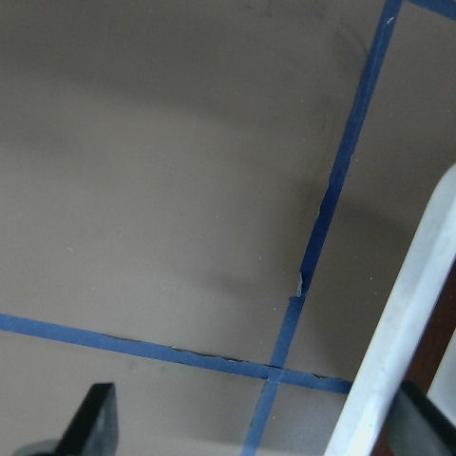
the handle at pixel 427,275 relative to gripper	0.059 metres right, 0.045 metres up, 0.010 metres back
